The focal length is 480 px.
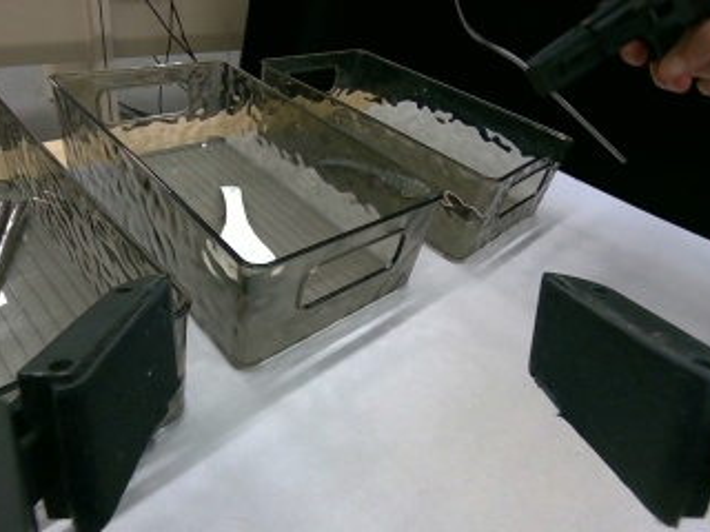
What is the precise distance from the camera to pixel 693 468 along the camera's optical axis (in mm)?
64

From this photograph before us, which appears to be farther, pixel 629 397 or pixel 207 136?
pixel 207 136

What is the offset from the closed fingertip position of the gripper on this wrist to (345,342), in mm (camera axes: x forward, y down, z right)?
(184, 40, -7)

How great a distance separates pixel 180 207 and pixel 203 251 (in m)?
0.026

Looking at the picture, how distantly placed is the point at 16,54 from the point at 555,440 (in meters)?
1.517

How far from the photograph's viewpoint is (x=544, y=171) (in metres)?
0.422

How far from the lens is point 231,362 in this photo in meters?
0.264

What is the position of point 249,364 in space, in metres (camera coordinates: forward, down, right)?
(0.263, 0.055, -0.059)

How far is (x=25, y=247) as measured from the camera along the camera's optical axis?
29.6 centimetres

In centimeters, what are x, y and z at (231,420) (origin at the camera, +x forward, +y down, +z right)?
(24.0, 7.8, -6.3)

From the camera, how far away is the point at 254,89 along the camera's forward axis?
415 mm

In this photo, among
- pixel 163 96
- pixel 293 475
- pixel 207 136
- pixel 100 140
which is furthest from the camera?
pixel 207 136

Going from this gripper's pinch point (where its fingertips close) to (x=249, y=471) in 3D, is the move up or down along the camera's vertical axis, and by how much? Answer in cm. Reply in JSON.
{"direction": "down", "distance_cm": 8.9}

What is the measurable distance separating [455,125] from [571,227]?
0.154 metres

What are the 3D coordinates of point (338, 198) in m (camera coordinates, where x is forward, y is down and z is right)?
(0.383, -0.054, -0.014)

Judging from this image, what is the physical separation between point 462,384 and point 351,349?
2.72 inches

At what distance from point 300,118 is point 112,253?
0.202 m

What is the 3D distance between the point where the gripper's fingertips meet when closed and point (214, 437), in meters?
0.156

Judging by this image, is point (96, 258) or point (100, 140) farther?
point (100, 140)

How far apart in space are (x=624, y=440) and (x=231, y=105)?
440mm

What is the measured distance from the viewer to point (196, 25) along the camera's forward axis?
1.546 m

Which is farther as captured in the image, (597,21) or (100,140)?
(597,21)

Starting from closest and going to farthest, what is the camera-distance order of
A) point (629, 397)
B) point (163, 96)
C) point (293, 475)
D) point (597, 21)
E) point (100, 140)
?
point (629, 397)
point (293, 475)
point (100, 140)
point (597, 21)
point (163, 96)

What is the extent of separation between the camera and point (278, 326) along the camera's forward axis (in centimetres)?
26.0

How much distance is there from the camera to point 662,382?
0.218 ft

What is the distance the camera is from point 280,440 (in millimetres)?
237

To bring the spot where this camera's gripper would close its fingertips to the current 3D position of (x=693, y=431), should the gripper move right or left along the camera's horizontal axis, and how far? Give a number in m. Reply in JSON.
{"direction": "right", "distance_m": 0.042}
